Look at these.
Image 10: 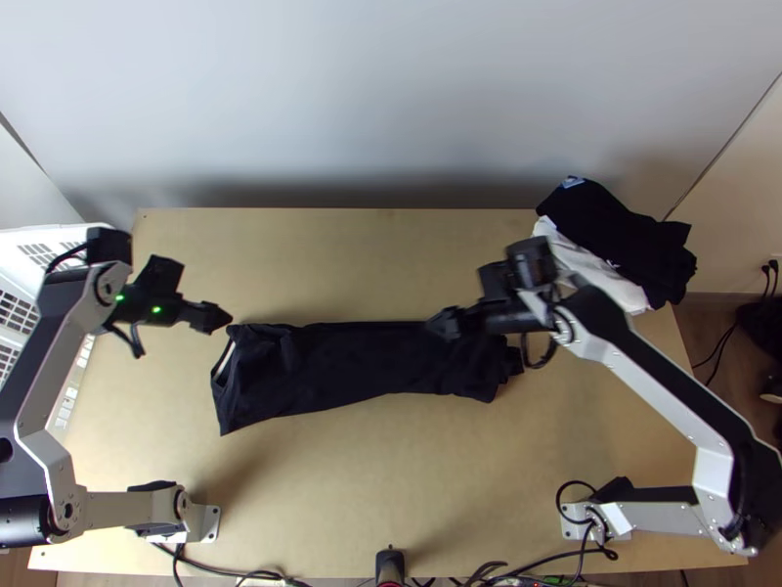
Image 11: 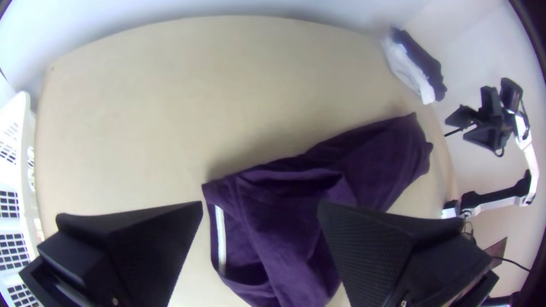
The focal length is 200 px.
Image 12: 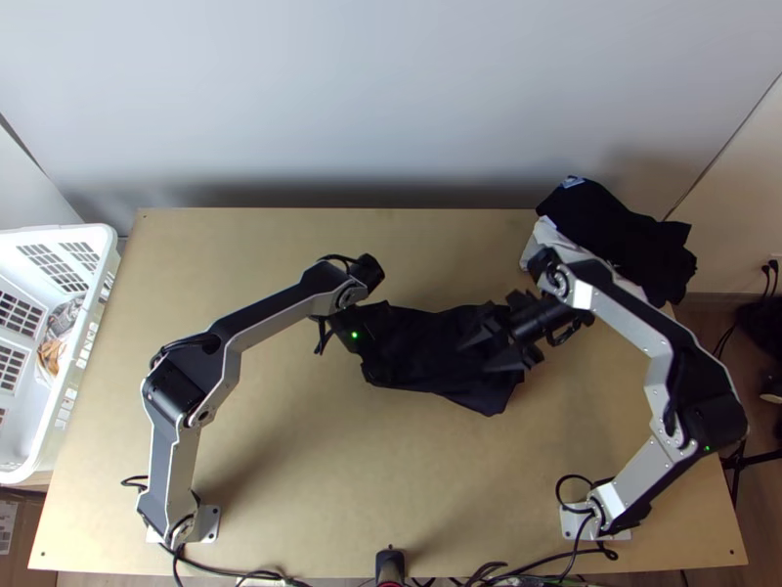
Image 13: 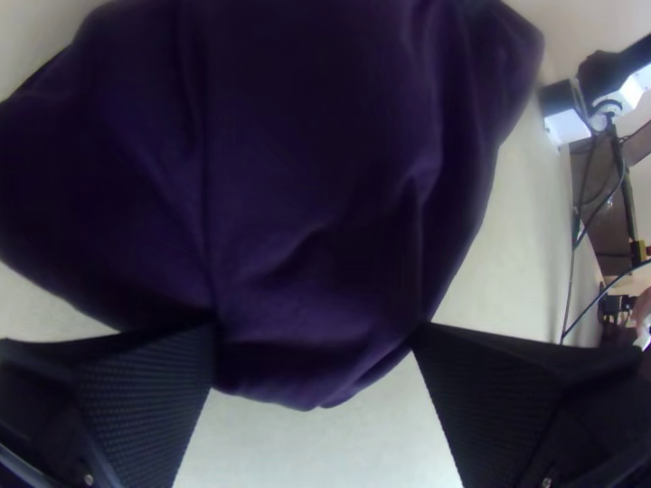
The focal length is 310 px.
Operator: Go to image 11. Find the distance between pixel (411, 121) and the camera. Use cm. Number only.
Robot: 37.7
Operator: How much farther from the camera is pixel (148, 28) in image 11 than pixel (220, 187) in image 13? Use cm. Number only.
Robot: 17.7
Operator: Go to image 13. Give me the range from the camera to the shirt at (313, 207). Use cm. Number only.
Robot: 10.3
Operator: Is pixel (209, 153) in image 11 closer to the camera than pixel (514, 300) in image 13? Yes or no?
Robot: No
